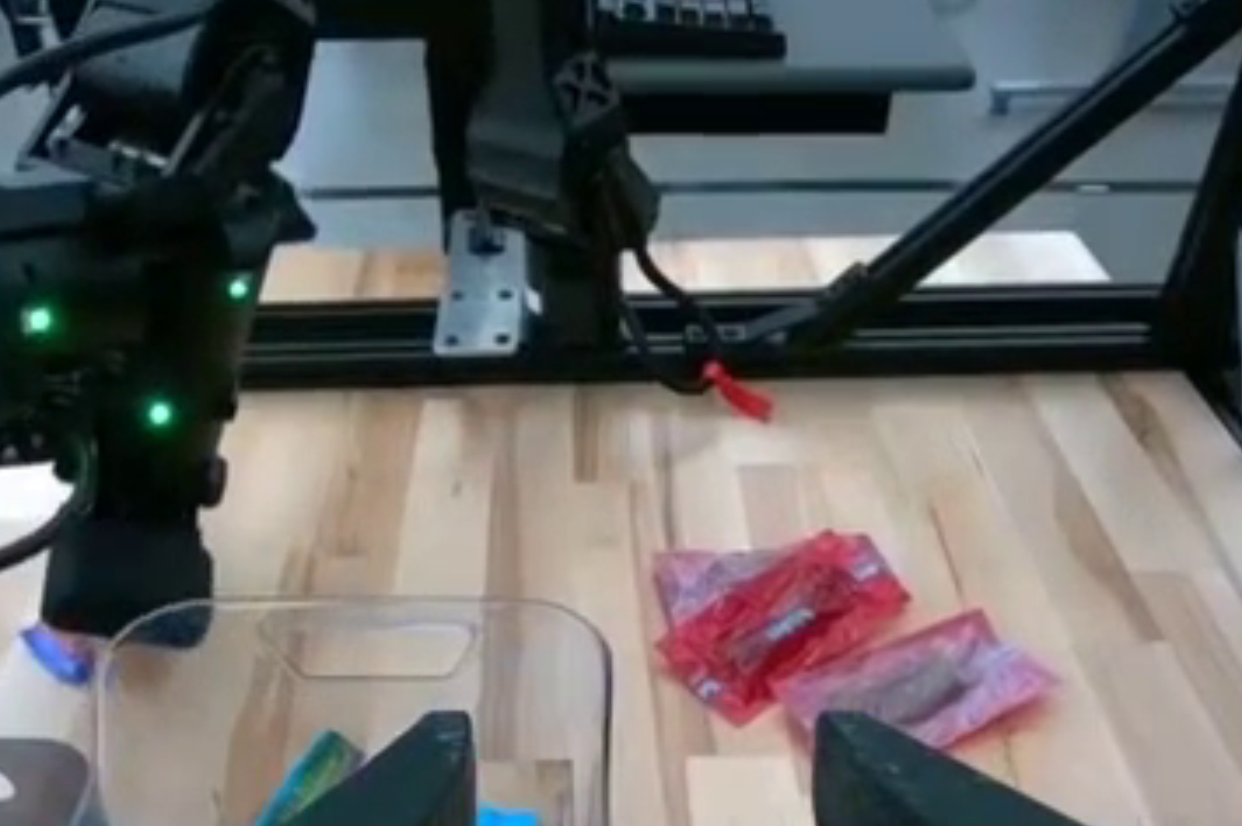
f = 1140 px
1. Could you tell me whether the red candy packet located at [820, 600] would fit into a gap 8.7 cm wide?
yes
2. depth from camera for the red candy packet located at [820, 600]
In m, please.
It's roughly 0.513 m from the lens.
